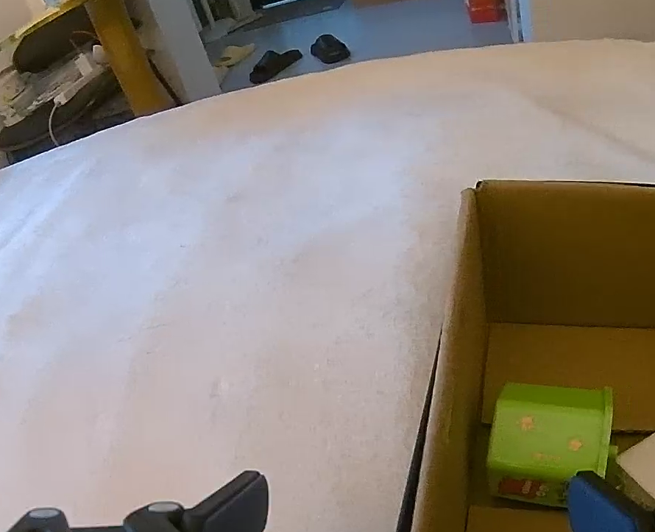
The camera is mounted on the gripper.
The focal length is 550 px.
What's the range from the camera to pixel <490, 235>? Answer: Around 25.5cm.
Straight-line distance, pixel <533, 340> to pixel <556, 79>? Answer: Around 38.3cm.
Please tell me the depth of pixel <302, 23> as seen from the camera. Answer: Around 262.4cm.
Between pixel <648, 455> and pixel <203, 234>, what's closest to the camera? Answer: Pixel <648, 455>.
